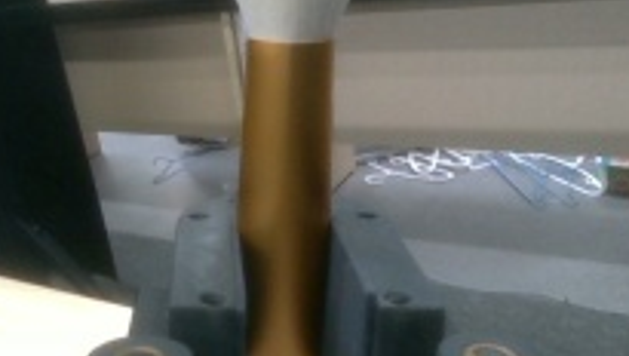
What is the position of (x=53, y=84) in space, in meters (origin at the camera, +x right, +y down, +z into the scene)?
(-0.561, -0.203, 1.380)

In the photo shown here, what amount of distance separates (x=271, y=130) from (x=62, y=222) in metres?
1.55

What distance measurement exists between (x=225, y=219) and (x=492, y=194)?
2059 mm

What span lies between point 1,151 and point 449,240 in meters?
1.18

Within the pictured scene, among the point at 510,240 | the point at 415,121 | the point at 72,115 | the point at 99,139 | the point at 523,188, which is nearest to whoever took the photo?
the point at 72,115

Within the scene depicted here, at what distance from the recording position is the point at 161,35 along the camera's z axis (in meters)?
1.77

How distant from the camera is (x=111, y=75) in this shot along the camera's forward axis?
6.253ft

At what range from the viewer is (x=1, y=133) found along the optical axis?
4.653 feet

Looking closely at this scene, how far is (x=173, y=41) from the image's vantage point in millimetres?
1768

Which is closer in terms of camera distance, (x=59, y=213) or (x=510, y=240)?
(x=59, y=213)

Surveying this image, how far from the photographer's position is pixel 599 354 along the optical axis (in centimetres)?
143.4

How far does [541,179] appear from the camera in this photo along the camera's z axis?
2155 millimetres

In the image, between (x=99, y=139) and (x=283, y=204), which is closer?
(x=283, y=204)

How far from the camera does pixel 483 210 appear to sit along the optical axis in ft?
6.62

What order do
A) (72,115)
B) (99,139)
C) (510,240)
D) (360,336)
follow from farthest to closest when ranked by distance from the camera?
(99,139) → (510,240) → (72,115) → (360,336)

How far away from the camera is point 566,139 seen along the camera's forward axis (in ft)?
4.95

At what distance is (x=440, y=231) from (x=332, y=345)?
6.152ft

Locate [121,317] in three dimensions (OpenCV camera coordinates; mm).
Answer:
(-158, 114, 526)

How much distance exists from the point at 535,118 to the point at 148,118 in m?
1.04

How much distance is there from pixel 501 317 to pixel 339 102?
0.62 meters

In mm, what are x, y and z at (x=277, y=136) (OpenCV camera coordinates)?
(-5, -6, 91)

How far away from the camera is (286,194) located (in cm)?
9.2
